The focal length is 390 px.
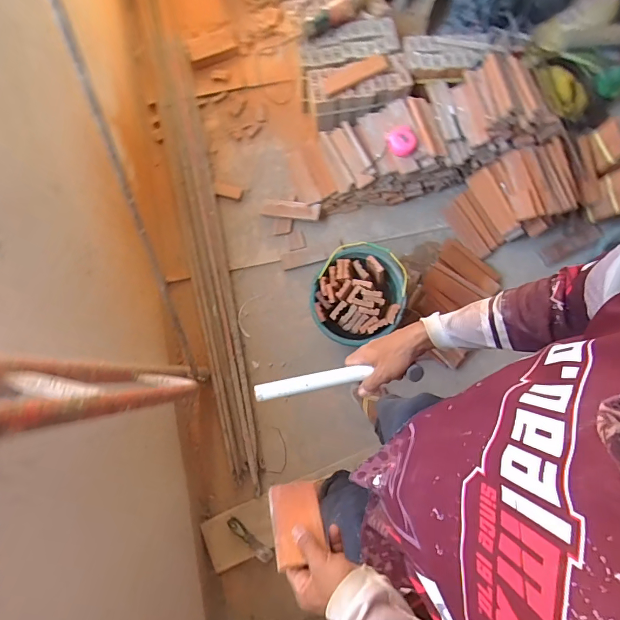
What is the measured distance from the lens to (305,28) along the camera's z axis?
131.9cm

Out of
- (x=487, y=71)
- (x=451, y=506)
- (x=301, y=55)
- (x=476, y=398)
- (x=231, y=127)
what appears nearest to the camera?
(x=451, y=506)

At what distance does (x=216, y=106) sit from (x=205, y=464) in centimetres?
134.0

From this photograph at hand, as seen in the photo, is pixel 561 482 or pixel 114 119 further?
pixel 114 119

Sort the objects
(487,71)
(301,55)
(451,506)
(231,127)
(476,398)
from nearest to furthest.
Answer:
1. (451,506)
2. (476,398)
3. (487,71)
4. (301,55)
5. (231,127)

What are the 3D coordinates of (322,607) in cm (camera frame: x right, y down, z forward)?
(1.4, 31.7, 42.1)

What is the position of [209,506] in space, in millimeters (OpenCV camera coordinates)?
(-336, 660, 1324)

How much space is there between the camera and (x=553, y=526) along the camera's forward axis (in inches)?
8.81

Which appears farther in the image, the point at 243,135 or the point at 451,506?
the point at 243,135

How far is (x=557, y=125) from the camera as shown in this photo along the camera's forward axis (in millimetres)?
1301

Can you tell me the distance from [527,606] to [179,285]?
136.4 centimetres

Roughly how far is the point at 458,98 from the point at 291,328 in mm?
967

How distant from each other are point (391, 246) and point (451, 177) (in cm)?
32.0

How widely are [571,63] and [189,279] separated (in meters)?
1.58

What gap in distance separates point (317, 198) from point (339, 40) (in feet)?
1.73

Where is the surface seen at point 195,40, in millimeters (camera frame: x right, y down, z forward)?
(-471, -1113, 1628)

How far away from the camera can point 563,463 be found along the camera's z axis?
23.1 cm

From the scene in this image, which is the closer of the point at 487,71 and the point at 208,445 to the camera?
the point at 487,71

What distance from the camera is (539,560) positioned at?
0.730ft

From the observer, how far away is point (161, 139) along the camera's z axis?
60.08 inches

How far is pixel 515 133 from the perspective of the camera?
128.3 centimetres

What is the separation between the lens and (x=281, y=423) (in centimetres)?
136.0

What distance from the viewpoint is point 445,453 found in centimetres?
33.9
